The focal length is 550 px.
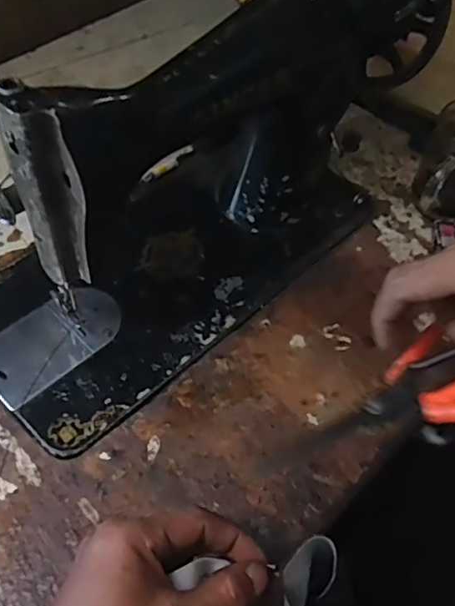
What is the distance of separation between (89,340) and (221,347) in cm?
10.3

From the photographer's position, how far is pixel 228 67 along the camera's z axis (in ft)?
1.18

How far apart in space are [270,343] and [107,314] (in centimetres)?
13.2

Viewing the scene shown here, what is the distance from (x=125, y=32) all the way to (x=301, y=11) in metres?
0.36

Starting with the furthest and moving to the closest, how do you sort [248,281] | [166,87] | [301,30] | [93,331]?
[248,281] → [93,331] → [301,30] → [166,87]

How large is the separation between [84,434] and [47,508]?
55mm

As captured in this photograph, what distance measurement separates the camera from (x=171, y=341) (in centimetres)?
43.2

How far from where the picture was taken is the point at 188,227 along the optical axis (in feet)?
1.66

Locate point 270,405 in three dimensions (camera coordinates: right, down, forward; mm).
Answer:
(31, 76, 405)

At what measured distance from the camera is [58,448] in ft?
1.22

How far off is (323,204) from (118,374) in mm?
254

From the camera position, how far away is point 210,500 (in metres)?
0.36

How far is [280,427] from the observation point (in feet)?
1.29

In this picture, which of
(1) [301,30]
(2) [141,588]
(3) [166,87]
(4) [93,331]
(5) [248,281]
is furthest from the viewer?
(5) [248,281]

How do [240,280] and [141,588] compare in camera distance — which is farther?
[240,280]

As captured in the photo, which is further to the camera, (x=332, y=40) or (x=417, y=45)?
(x=417, y=45)

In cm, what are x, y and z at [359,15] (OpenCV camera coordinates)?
(9.5, -20.7, 42.1)

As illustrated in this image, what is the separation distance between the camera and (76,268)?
0.38 meters

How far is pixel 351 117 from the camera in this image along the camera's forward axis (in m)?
0.59

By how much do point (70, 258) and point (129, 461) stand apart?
14.3cm

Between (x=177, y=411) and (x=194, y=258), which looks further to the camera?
(x=194, y=258)

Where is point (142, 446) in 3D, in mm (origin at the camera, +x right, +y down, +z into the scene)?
(-60, 101, 378)

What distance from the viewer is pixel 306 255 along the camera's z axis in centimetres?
49.6
